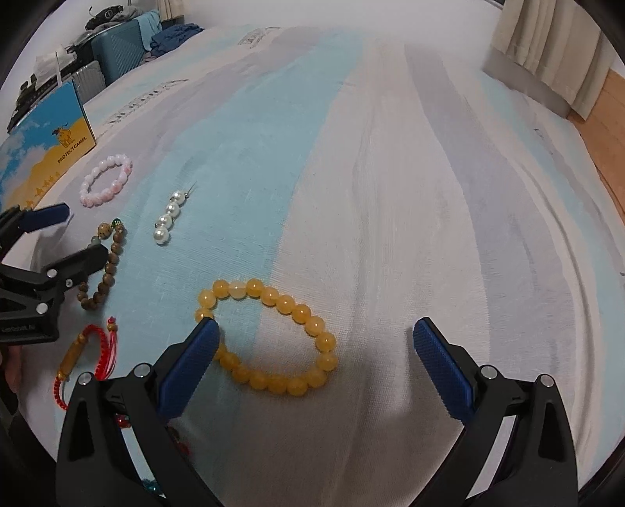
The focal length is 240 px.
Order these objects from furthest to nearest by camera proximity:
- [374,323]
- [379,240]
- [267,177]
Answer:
[267,177]
[379,240]
[374,323]

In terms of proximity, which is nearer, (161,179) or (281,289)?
(281,289)

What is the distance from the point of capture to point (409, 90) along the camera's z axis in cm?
37.3

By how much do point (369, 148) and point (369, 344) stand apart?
0.177 meters

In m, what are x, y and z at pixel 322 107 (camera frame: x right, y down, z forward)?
(0.003, -0.183, 0.262)

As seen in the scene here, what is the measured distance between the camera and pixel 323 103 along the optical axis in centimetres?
27.2

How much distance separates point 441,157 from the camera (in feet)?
0.737

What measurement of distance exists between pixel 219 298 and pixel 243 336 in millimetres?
25

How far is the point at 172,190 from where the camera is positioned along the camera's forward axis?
160 millimetres

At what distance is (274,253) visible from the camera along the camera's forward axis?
0.454ft

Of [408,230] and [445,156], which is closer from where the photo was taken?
[408,230]

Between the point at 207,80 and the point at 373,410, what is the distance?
1.708 feet

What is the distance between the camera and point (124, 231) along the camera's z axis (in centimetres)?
13.4

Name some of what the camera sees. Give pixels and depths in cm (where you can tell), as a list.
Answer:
- yellow bead bracelet (270,335)
- striped bedsheet (390,194): 17.4 cm
- long amber bead (70,358)

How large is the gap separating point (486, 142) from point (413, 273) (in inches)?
12.83

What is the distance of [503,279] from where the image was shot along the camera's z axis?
144mm

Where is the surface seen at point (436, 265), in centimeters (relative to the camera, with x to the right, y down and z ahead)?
(7.6, 0.7, 14.4)

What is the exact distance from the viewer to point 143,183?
6.43 inches
